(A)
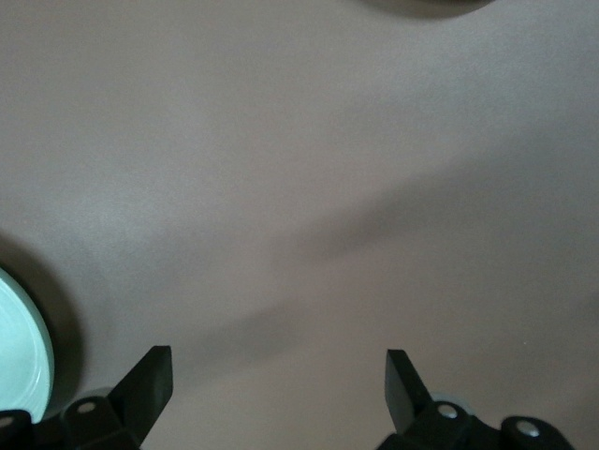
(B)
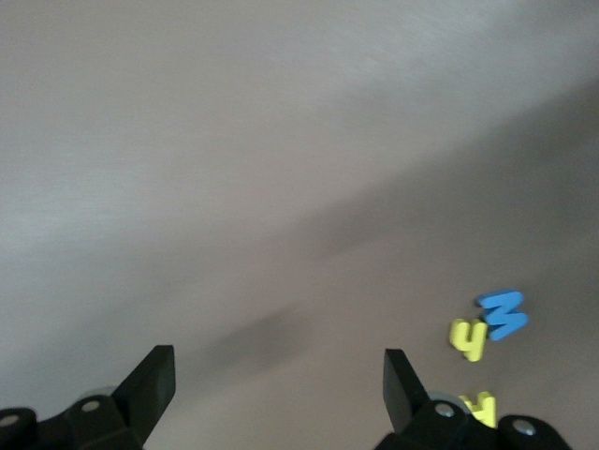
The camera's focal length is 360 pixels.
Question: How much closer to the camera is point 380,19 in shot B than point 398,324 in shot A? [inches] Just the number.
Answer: 2.3

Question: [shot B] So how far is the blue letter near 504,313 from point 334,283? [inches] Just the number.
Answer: 5.4

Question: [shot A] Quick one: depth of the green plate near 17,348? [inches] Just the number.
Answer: 11.2

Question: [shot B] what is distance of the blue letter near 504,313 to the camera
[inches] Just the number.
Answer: 11.0

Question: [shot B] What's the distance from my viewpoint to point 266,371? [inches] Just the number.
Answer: 10.9

